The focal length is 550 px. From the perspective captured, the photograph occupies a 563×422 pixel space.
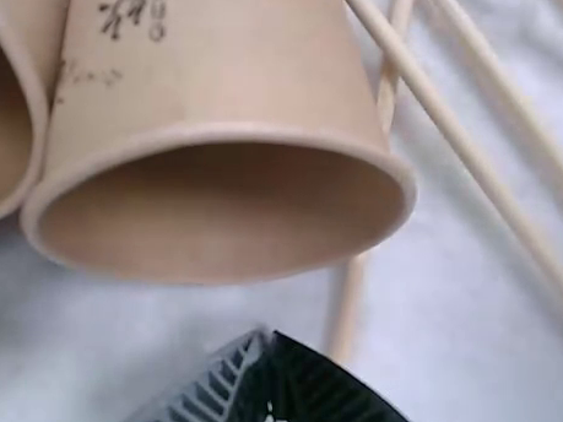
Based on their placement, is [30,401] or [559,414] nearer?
[559,414]

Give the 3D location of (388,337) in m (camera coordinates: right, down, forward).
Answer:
(0.027, 0.032, 0.137)

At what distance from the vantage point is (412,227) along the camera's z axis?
142 mm

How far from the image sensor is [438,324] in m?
0.135

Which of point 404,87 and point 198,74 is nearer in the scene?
point 198,74

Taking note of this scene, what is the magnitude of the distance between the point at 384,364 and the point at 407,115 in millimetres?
66

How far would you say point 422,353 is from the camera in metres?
0.134

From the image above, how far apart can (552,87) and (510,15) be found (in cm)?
2.3

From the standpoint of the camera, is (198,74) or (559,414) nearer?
(198,74)

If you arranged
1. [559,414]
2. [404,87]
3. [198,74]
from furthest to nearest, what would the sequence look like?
1. [404,87]
2. [559,414]
3. [198,74]

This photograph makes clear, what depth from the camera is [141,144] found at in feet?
0.257

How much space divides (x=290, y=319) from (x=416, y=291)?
0.033 m

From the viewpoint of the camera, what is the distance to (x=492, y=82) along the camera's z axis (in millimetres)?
145

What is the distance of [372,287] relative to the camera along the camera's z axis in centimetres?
14.1

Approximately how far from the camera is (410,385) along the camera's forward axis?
0.437ft

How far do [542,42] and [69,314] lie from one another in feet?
0.485

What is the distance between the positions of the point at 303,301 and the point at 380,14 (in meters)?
0.082

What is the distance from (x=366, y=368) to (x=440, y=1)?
10.0cm

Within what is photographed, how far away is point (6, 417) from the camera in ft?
0.514

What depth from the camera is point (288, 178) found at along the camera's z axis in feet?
0.464

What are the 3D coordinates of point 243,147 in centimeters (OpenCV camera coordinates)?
(-1.0, -1.7, 14.8)

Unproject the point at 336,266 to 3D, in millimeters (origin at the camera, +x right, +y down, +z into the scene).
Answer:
(14, 15, 144)

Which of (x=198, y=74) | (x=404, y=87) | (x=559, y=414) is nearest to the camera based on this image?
(x=198, y=74)
